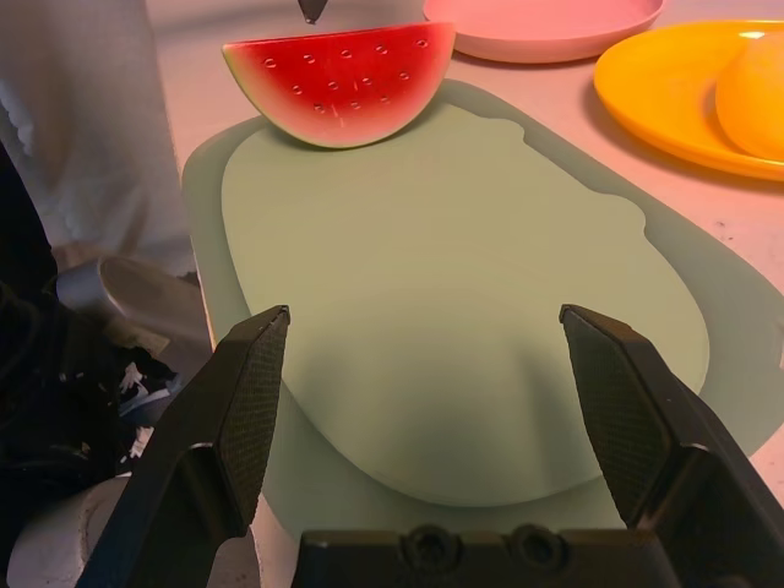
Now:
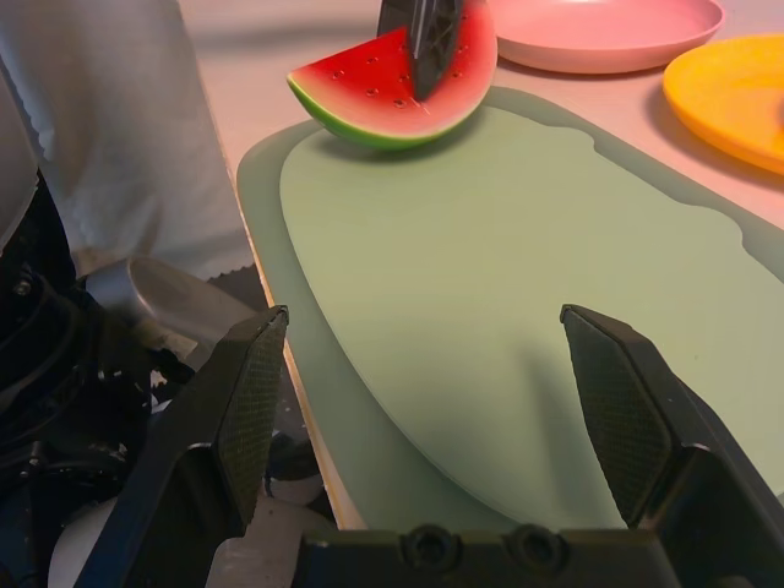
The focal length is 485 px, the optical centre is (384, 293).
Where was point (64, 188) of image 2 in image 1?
[47, 182]
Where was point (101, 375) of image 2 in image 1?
[62, 377]
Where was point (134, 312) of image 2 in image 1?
[103, 312]
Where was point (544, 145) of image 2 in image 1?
[475, 139]
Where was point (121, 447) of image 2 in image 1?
[84, 446]
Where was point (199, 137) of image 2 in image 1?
hidden
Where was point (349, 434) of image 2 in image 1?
hidden
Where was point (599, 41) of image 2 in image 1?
[544, 28]
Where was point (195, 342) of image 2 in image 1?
[167, 339]
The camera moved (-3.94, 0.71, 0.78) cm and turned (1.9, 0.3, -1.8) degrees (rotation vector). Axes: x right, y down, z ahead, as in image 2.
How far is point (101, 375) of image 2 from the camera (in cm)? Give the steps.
Same point in image 1: (62, 377)
Lens distortion: small
With the camera's turn undone = (62, 377) rotated by (-1.9, -0.3, 1.8) degrees = (54, 384)
Parallax in x = 54 - 101 = -47 px
Pixels from centre = 54 - 384 = -330 px
Depth = (focal length · move right - pixels from centre · move ahead) / parallax = (485 · (-3.94) - (-330) · 0.78) / (-47) = (-1910.9 - (-257.4)) / (-47) = -1653.5 / (-47) = 35.2 cm
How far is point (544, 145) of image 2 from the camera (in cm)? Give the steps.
Same point in image 1: (475, 139)
Lens distortion: small
With the camera's turn undone = (475, 139) rotated by (-1.9, -0.3, 1.8) degrees = (476, 160)
Parallax in x = 476 - 544 = -68 px
Pixels from centre = 476 - 384 = 92 px
Depth = (focal length · move right - pixels from centre · move ahead) / parallax = (485 · (-3.94) - 92 · 0.78) / (-68) = (-1910.9 - 71.76) / (-68) = -1982.66 / (-68) = 29.2 cm
